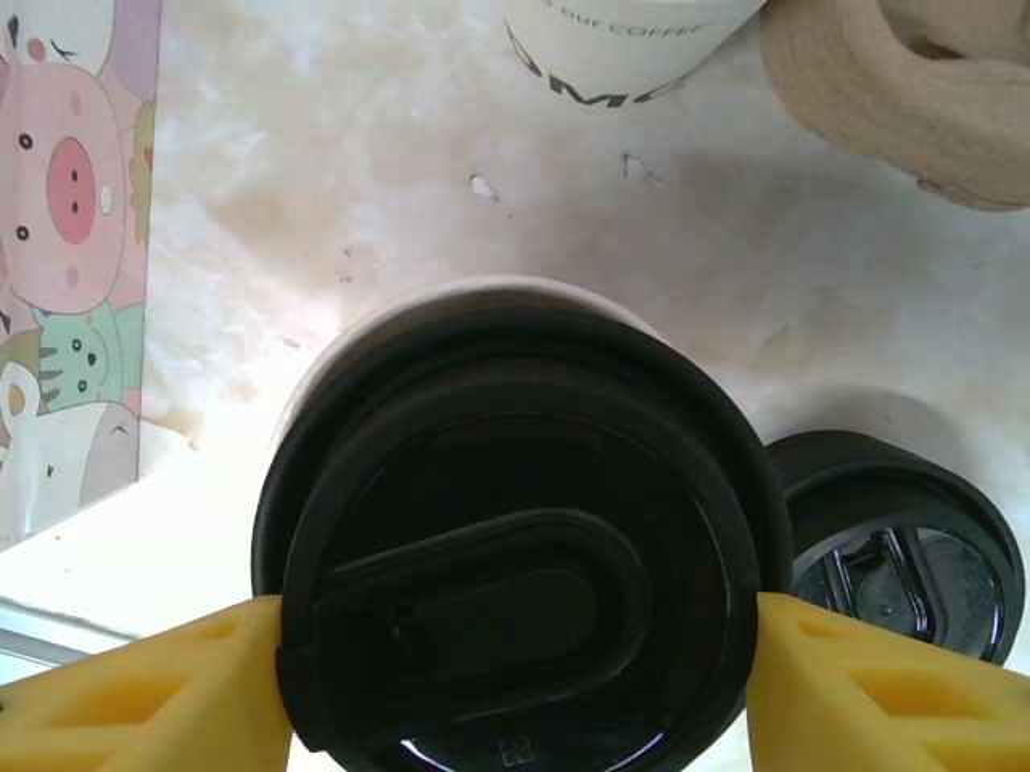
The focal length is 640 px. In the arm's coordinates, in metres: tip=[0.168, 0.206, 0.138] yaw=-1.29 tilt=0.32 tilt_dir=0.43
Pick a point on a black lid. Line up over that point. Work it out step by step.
Black lid: at (535, 546)
Spot straight below the gripper: (519, 631)
Offset right in the picture ≈ 0.002 m
Offset up in the picture ≈ 0.015 m
Picture right, in the arm's axes = (cos(yaw), sin(yaw)) = (cos(-1.29), sin(-1.29)) = (0.277, -0.961)
Picture up, in the arm's axes = (-sin(yaw), cos(yaw)) = (0.961, 0.277)
Move = offset right × picture right + offset up × picture up = 0.002 × (0.277, -0.961) + 0.015 × (0.961, 0.277) = (0.015, 0.002) m
Goal = tip + move = (0.168, 0.206) + (0.015, 0.002) = (0.183, 0.208) m
Length of the move = √(0.015² + 0.002²) = 0.015 m
Already lined up (within 0.02 m)? 0.015 < 0.02, so yes
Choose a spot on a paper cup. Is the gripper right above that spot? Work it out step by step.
Paper cup: at (609, 55)
Spot straight below the gripper: (519, 631)
Offset right in the picture ≈ 0.018 m
Offset up in the picture ≈ 0.104 m
Picture right, in the arm's axes = (cos(yaw), sin(yaw)) = (cos(-1.29), sin(-1.29)) = (0.277, -0.961)
Picture up, in the arm's axes = (-sin(yaw), cos(yaw)) = (0.961, 0.277)
Move = offset right × picture right + offset up × picture up = 0.018 × (0.277, -0.961) + 0.104 × (0.961, 0.277) = (0.105, 0.012) m
Goal = tip + move = (0.168, 0.206) + (0.105, 0.012) = (0.273, 0.218) m
Length of the move = √(0.105² + 0.012²) = 0.106 m
Lined up (within 0.02 m)? 0.106 ≥ 0.02, so no
